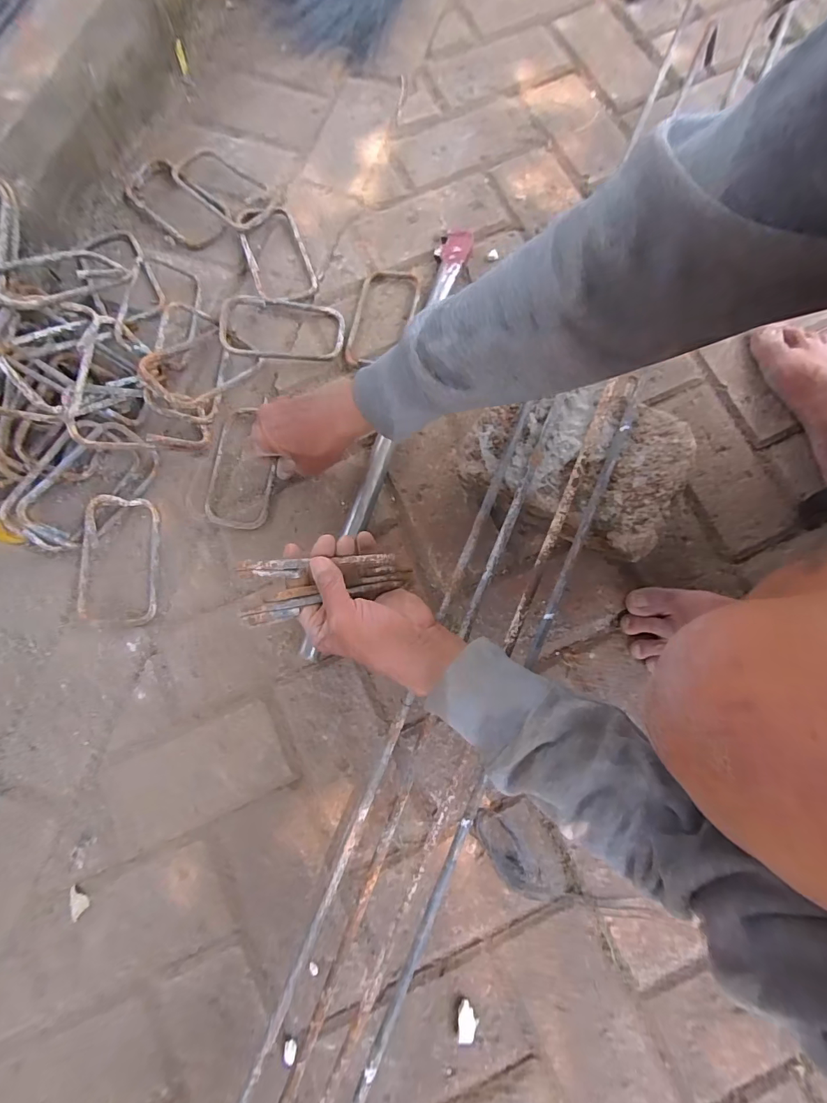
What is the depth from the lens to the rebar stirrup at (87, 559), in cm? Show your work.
Opposite edges: (121, 496), (113, 626)
Physical size across the view ≈ 14.8 cm
Size in the image = √((121 − 113)² + (626 − 496)²) = 130 px
Focal length ≈ 440 px
Distance from the camera = focal length × physical size / size in the image = 440 × 14.8 / 130 = 50.1 cm
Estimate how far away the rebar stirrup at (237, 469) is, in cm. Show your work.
Opposite edges: (253, 408), (228, 529)
Physical size across the view ≈ 14.8 cm
Size in the image = √((253 − 228)² + (529 − 408)²) = 124 px
Distance from the camera = focal length × physical size / size in the image = 440 × 14.8 / 124 = 52.5 cm
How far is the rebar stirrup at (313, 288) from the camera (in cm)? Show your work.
Opposite edges: (268, 202), (306, 301)
Physical size across the view ≈ 13.9 cm
Size in the image = √((306 − 268)² + (301 − 202)²) = 106 px
Distance from the camera = focal length × physical size / size in the image = 440 × 13.9 / 106 = 57.7 cm
